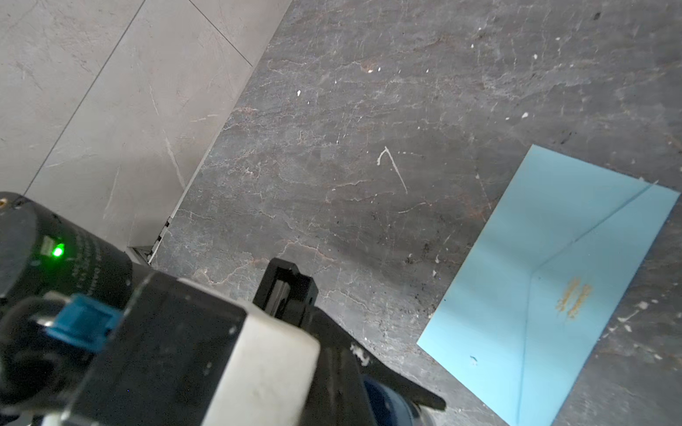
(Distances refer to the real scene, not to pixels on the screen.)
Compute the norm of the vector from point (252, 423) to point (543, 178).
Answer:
~31.5 centimeters.
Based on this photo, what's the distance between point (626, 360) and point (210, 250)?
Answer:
~49.4 centimeters.
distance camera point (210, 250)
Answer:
~47.6 centimeters.
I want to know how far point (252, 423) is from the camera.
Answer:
~6.6 centimeters.
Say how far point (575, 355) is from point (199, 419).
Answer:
~28.6 centimeters.
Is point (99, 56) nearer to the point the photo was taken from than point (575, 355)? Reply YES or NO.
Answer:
NO.
